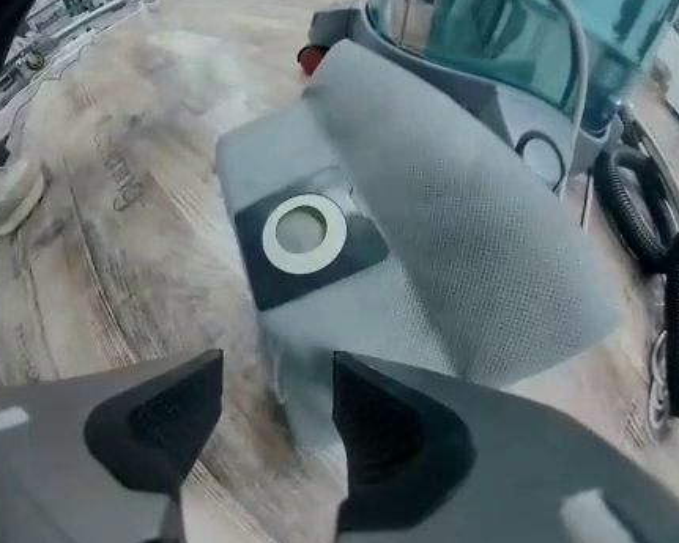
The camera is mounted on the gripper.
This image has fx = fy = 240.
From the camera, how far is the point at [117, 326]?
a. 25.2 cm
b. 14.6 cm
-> b
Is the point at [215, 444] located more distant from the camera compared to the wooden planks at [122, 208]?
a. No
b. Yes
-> a
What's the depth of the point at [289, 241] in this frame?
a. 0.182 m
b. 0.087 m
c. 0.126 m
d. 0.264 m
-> a
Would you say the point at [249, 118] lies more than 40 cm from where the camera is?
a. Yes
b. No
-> b
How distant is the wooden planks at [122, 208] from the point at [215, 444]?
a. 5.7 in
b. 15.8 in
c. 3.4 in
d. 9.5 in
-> d
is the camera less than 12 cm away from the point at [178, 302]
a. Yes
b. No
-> b
